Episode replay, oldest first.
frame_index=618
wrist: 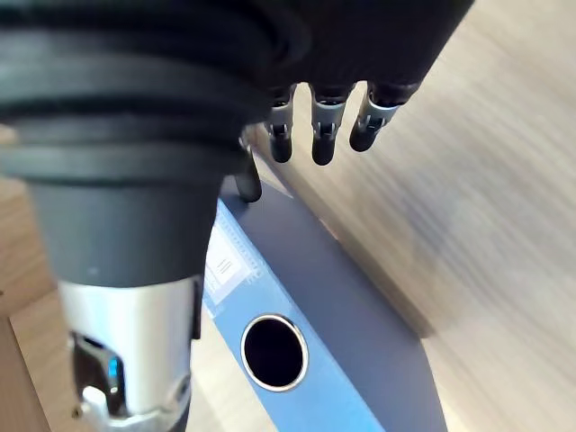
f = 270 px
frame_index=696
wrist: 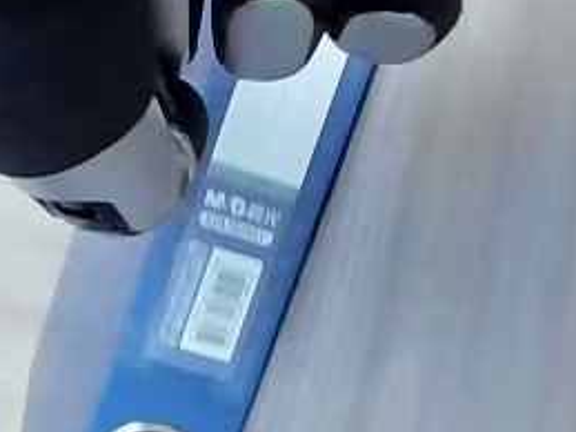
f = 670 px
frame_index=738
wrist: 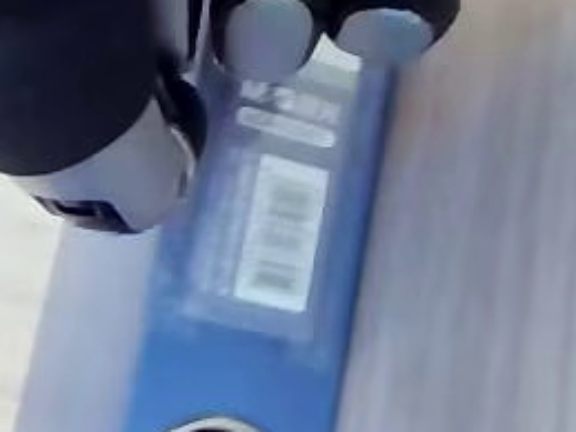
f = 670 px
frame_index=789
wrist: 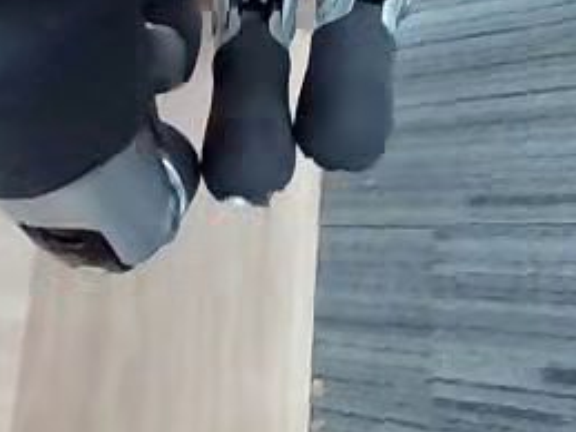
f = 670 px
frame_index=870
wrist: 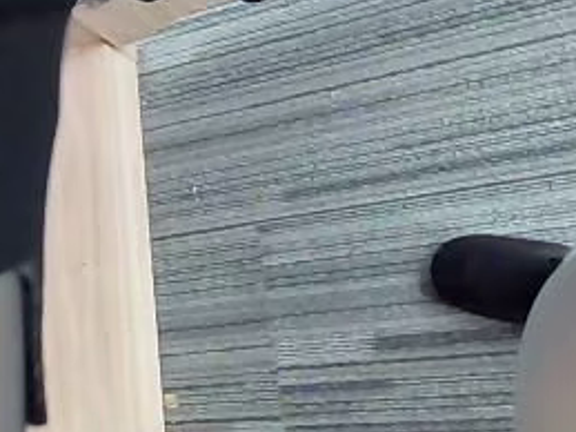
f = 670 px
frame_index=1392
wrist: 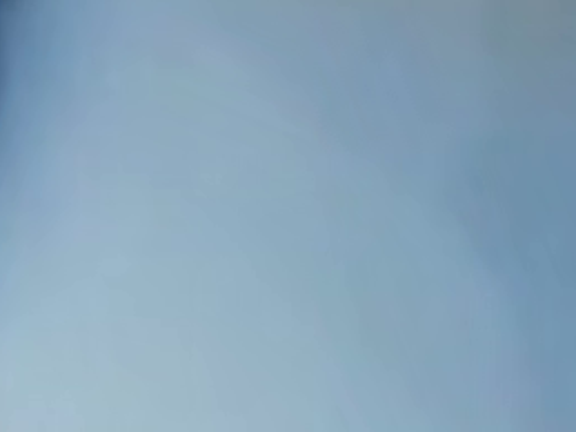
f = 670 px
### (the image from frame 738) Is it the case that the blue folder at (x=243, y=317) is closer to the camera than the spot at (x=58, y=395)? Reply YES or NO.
YES

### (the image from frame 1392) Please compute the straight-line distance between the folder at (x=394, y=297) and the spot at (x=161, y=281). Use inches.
1.0 inches

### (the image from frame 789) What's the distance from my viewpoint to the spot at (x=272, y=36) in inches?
5.1 inches

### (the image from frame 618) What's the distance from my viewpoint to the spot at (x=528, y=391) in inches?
7.9 inches

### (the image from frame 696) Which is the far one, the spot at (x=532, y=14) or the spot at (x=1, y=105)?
the spot at (x=532, y=14)

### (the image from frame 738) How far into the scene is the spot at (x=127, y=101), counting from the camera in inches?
2.8 inches

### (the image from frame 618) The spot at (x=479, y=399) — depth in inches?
10.0 inches

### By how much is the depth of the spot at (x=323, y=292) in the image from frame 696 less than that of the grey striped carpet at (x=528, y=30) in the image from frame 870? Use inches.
18.8 inches

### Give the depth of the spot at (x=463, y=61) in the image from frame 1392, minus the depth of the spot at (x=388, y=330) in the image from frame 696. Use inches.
-3.9 inches

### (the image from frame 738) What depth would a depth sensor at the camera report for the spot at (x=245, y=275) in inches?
5.1 inches

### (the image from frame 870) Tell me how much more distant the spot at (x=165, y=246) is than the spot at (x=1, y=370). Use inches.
25.3 inches

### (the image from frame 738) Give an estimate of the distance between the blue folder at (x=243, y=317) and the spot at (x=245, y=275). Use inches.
0.3 inches

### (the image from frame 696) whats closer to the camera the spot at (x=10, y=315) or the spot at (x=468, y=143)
the spot at (x=468, y=143)

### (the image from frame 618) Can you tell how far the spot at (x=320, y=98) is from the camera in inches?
4.4 inches

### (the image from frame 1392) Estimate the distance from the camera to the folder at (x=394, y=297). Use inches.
2.4 inches

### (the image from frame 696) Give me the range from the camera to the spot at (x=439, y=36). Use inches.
4.3 inches

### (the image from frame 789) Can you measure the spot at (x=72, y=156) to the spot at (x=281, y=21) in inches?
2.8 inches

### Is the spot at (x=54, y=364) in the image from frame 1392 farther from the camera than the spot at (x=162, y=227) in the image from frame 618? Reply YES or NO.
YES

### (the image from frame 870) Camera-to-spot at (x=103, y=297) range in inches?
25.7 inches

